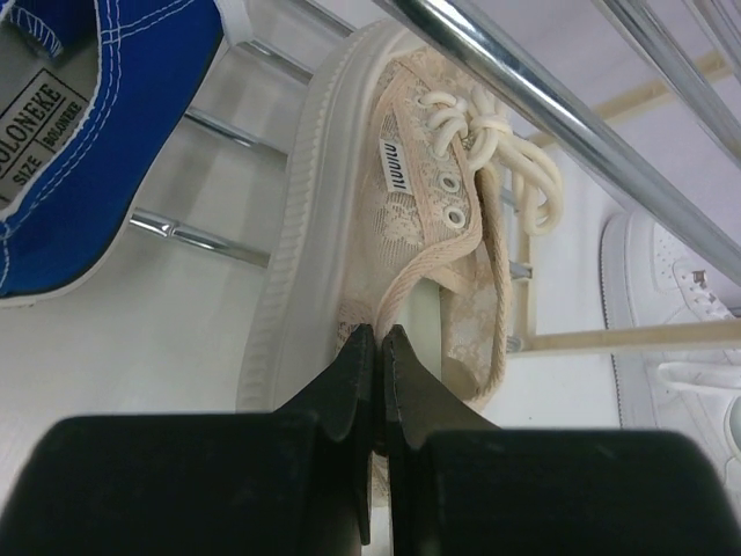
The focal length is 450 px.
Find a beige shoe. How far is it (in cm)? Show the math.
Location: (405, 145)
Edges: (286, 208), (507, 260)
Span in pixels = sqrt((507 - 286)^2 + (260 - 208)^2) = 227 px
Real span: about 9.0 cm
Depth = focal length * real span / span in pixels = 450 * 9.0 / 227 = 17.8 cm
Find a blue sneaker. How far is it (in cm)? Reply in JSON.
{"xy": [101, 75], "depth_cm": 13.5}
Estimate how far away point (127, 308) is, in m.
0.21
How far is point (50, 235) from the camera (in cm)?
13.7
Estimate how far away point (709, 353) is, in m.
0.41
